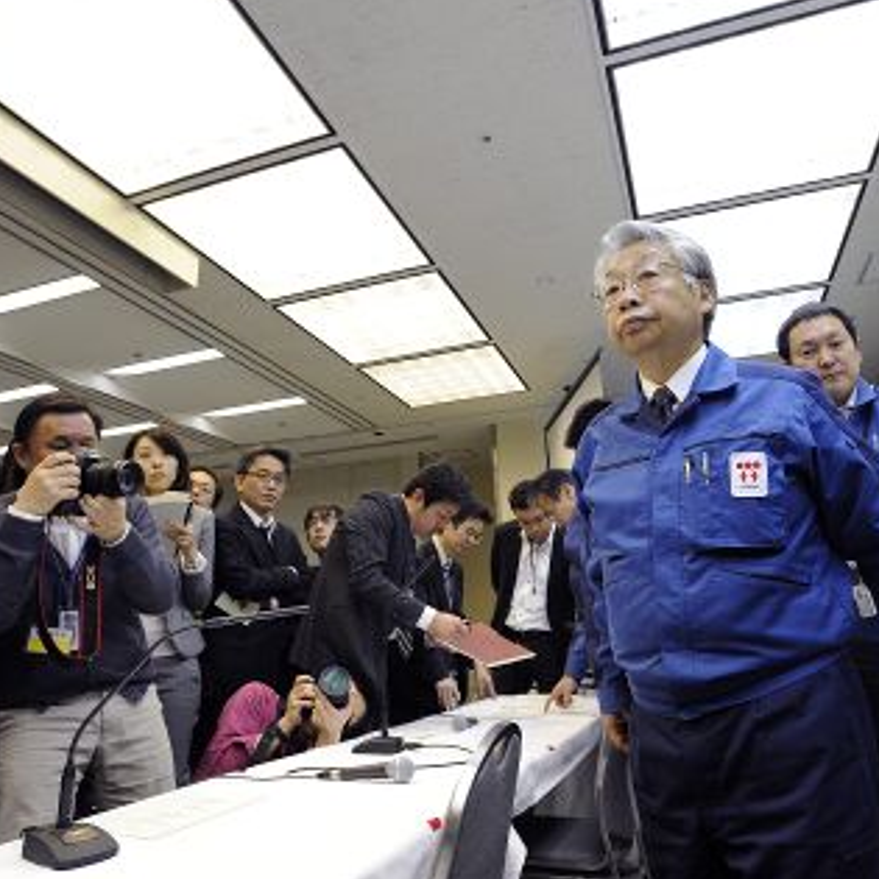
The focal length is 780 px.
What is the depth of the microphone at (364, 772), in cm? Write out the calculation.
Edge pixels: (322, 771), (415, 770)
Real span across the line of sight ≈ 17.1 cm
Span in the image = √((415 - 322)² + (771 - 770)²) = 93 px
Distance from the camera = focal length × real span / span in the image = 780 × 17.1 / 93 = 143.4 cm
